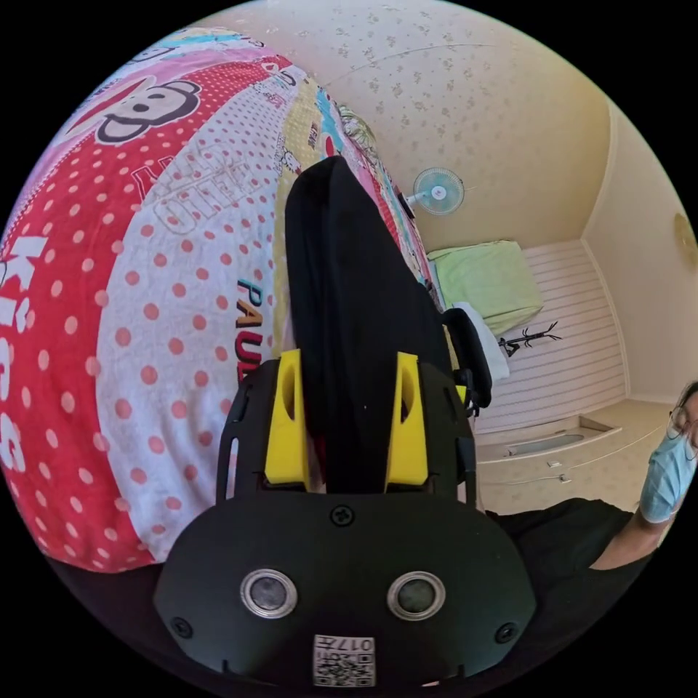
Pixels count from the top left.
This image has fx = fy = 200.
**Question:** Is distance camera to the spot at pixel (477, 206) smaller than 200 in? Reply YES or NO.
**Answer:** YES

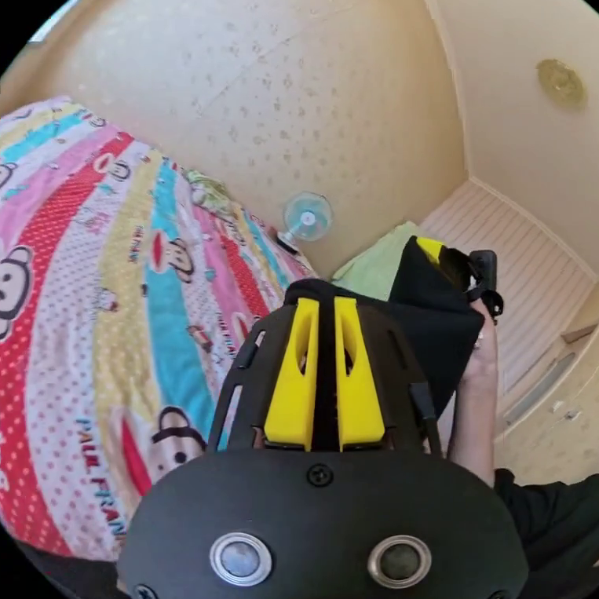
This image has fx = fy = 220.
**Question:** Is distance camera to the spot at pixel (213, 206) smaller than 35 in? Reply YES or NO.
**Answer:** NO

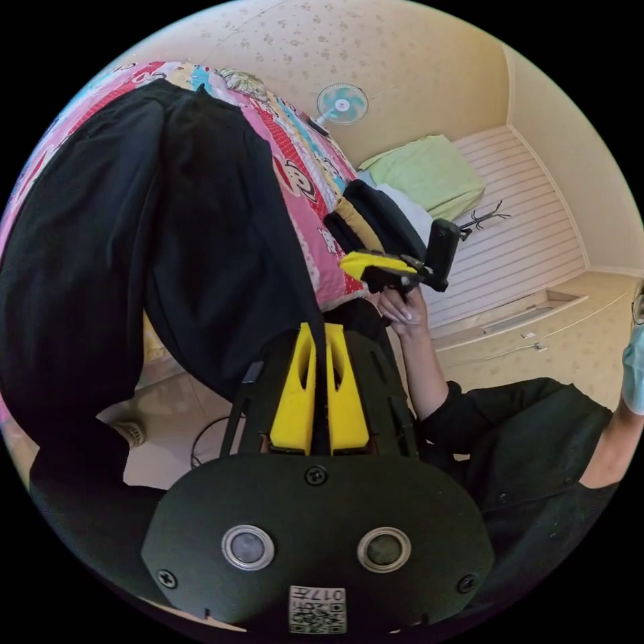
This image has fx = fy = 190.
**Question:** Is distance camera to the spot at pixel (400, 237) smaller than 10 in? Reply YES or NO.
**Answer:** NO

